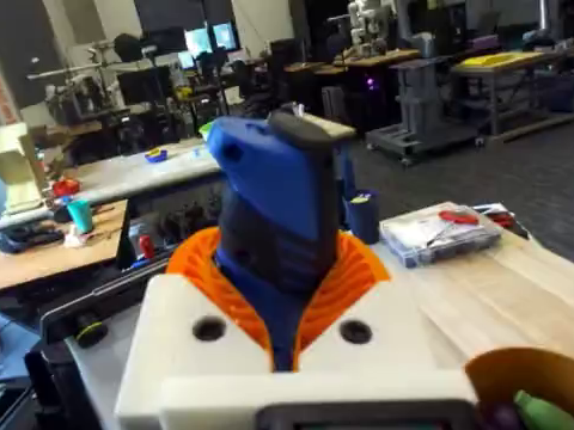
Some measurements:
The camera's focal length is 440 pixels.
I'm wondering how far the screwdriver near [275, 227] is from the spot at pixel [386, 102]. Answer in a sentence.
The distance from the spot at pixel [386, 102] to the screwdriver near [275, 227] is 485 cm.
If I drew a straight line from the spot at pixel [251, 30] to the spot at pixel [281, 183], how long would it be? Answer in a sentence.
The straight-line distance between the spot at pixel [251, 30] and the spot at pixel [281, 183] is 607 cm.
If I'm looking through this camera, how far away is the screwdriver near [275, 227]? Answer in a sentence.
The screwdriver near [275, 227] has a depth from the camera of 14 cm.
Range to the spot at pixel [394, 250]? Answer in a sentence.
The camera sees the spot at pixel [394, 250] at a depth of 87 cm.
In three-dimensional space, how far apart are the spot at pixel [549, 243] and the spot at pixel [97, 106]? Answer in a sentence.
The spot at pixel [549, 243] and the spot at pixel [97, 106] are 402 cm apart.
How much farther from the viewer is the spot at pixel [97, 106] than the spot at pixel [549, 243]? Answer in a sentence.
The camera's distance to the spot at pixel [97, 106] is greater than its distance to the spot at pixel [549, 243] by 199 cm.
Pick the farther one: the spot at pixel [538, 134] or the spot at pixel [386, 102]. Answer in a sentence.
Of the pair the spot at pixel [538, 134] and the spot at pixel [386, 102], the one farther out is the spot at pixel [386, 102].
